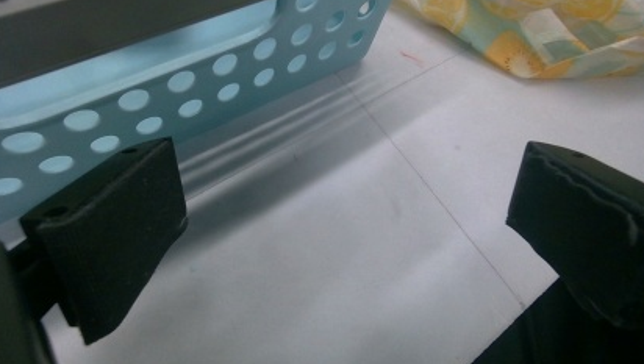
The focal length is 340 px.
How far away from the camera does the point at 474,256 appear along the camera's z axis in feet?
0.454

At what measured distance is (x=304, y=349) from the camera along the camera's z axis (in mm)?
117

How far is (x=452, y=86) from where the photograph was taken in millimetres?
172

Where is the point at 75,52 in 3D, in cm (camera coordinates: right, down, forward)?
(-4.7, -2.5, 6.5)

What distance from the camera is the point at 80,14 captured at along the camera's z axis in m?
0.060

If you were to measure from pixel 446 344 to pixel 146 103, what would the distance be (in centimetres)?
13.2

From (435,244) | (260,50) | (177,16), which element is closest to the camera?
(177,16)

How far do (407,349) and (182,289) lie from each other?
3.26 inches

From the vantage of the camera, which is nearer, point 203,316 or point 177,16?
point 177,16

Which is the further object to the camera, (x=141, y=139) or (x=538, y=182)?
(x=141, y=139)

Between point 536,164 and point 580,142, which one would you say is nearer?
point 536,164

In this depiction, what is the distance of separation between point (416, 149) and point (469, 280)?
60 millimetres

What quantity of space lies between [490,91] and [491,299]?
0.342ft

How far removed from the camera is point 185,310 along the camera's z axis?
0.117 m

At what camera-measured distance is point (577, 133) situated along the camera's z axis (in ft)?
0.564

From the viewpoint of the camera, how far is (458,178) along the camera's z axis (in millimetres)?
152

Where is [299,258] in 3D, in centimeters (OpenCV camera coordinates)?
(-0.9, 2.9, 12.9)

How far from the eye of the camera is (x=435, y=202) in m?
0.146

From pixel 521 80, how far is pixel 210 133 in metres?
0.162

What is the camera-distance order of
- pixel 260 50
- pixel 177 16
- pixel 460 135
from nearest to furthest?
pixel 177 16 → pixel 260 50 → pixel 460 135

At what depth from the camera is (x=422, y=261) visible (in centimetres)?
13.5

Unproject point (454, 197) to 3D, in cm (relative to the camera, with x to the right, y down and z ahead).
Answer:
(5.8, 0.7, 14.8)
